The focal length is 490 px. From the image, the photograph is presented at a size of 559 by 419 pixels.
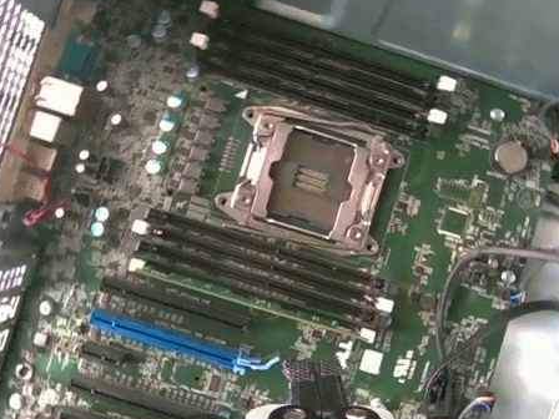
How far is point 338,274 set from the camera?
0.297 meters

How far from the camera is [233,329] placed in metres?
0.300

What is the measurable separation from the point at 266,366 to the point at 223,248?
0.072 m

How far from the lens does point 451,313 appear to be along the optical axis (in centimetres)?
30.1

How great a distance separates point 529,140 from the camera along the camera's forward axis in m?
0.303

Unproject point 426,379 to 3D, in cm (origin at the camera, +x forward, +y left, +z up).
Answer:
(29.9, -8.9, -10.4)

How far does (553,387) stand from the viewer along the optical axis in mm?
318

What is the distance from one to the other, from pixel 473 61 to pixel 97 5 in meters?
0.221

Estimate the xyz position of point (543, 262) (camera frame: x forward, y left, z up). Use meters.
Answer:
(0.278, -0.151, -0.030)

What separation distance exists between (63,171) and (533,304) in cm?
29.3

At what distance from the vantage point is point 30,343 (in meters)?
0.301

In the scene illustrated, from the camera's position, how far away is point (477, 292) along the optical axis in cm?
30.0

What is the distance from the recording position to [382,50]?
0.303 meters

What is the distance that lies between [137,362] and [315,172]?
15.7 centimetres

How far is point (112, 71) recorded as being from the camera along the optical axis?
0.988 feet

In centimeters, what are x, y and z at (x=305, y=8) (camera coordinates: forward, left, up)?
(28.1, -1.5, 11.7)

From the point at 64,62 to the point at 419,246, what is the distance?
24.0cm

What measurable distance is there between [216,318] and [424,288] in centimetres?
12.8
